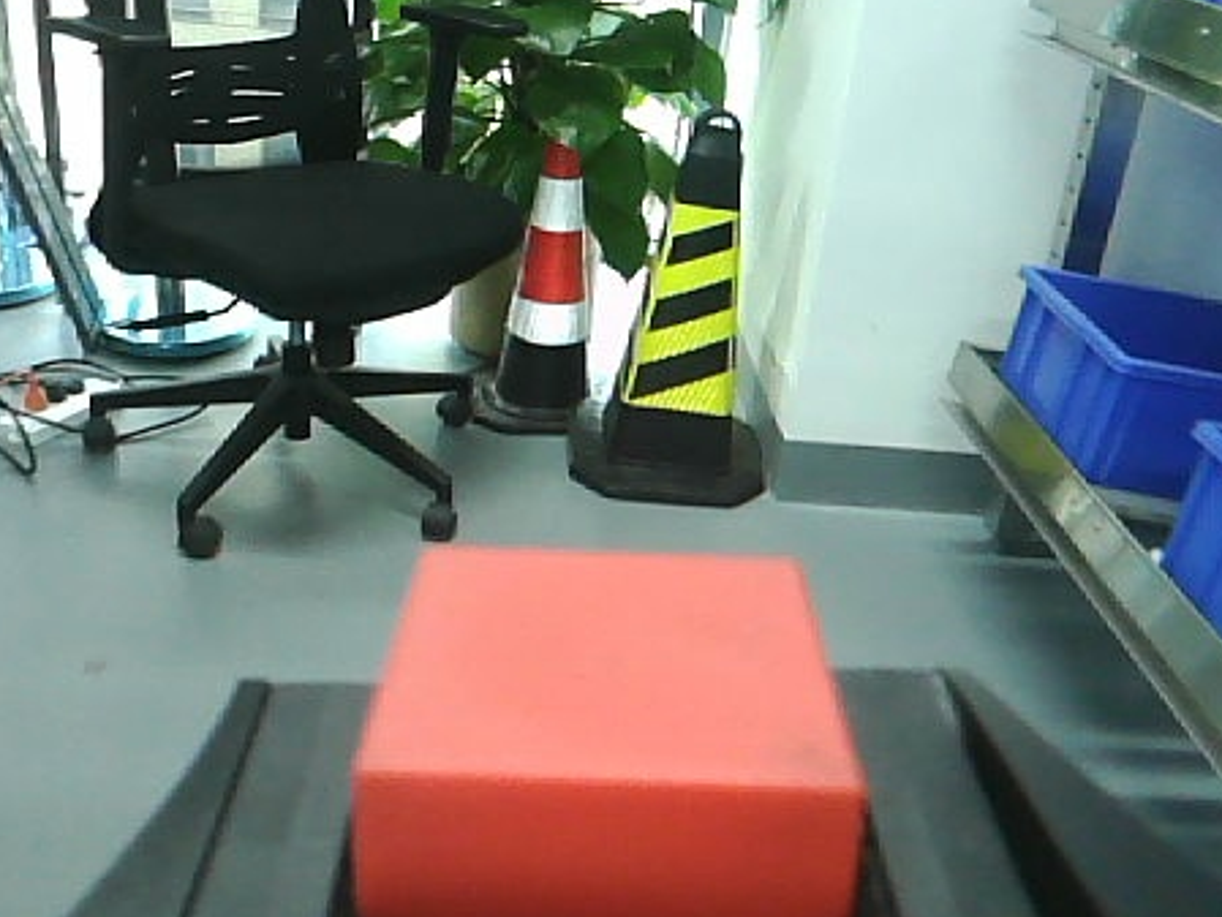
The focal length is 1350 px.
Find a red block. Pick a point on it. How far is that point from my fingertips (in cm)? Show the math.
Where the fingertips would meet: at (586, 732), depth ≈ 12.0 cm
Red block: at (613, 804), depth ≈ 8.4 cm
Ahead = object depth - fingertip depth = 8.4 - 12.0 = -3.6 cm
Right of the fingertips ≈ 0.2 cm
Down from the fingertips ≈ -0.5 cm
Straight-line distance = sqrt(ahead^2 + right^2 + down^2) = sqrt((-3.6)^2 + 0.2^2 + (-0.5)^2) = 3.6 cm
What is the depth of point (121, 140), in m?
1.86
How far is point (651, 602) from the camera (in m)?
0.10
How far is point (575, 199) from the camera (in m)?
2.38
